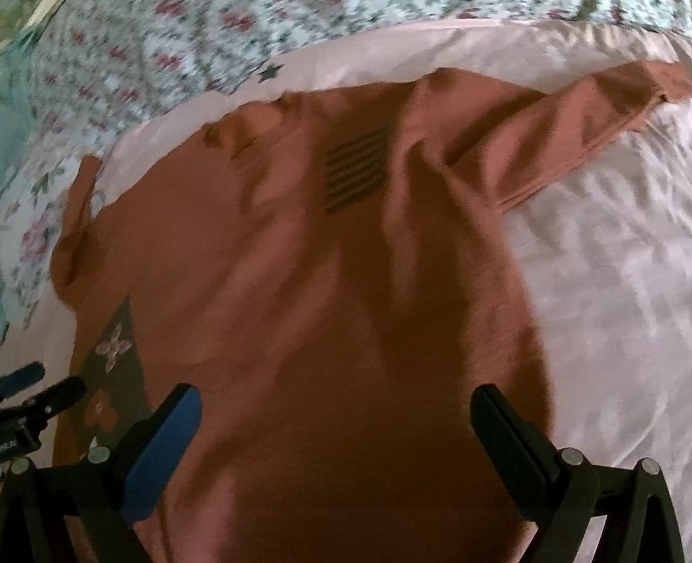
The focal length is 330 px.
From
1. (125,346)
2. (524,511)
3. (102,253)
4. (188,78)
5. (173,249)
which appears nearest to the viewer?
(524,511)

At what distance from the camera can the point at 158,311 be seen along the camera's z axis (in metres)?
0.289

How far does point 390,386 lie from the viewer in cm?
18.1

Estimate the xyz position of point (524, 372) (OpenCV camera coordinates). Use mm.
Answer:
(93, 46, 148)

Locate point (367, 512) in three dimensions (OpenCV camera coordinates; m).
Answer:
(0.013, 0.127, 0.149)

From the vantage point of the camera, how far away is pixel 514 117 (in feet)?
0.727

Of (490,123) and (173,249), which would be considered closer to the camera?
(490,123)

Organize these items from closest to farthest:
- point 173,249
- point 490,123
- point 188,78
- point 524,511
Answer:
point 524,511 < point 490,123 < point 173,249 < point 188,78

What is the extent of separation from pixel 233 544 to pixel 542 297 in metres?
0.265

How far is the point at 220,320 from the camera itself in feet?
0.851

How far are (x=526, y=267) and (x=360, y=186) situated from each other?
151 mm

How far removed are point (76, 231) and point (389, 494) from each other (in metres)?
0.586

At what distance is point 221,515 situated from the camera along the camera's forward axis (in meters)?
0.176

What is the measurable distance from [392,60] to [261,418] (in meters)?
0.427

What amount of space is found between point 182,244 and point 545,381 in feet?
1.128

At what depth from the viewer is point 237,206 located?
31.9 cm

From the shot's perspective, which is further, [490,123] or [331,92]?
[331,92]

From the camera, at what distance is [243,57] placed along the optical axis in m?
0.424

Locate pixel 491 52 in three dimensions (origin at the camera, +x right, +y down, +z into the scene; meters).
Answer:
(0.179, -0.279, 0.301)

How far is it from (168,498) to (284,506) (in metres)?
0.108

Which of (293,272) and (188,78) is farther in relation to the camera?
(188,78)

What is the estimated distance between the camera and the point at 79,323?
33.8cm

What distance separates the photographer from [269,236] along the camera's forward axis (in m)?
0.289
